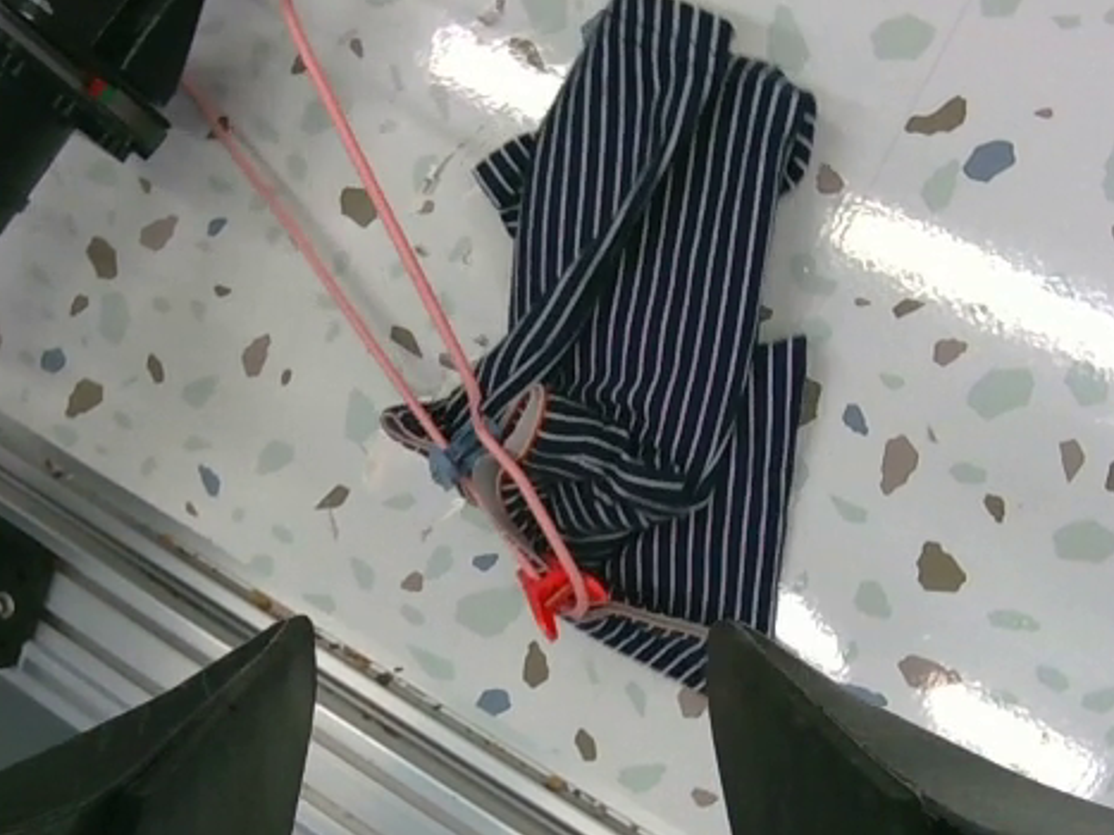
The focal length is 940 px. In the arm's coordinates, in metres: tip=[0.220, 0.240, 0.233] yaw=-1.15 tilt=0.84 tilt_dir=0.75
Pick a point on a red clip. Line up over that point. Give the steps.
Red clip: pixel (549, 592)
Spot straight below the gripper: (711, 524)
Gap right in the image ≈ -0.058 m
Gap up in the image ≈ -0.027 m
Image right, in the arm's axes = (cos(yaw), sin(yaw)) = (cos(-1.15), sin(-1.15)) = (0.408, -0.913)
Image up, in the arm's axes = (-sin(yaw), cos(yaw)) = (0.913, 0.408)
Move = gap right × image right + gap up × image up = -0.058 × (0.408, -0.913) + (-0.027) × (0.913, 0.408) = (-0.048, 0.042) m
Goal = tip + move = (0.220, 0.240) + (-0.048, 0.042) = (0.172, 0.282) m
Distance to move = √((-0.048)² + 0.042²) = 0.064 m
Lined up before the move (within 0.02 m)? 0.064 ≥ 0.02, so no
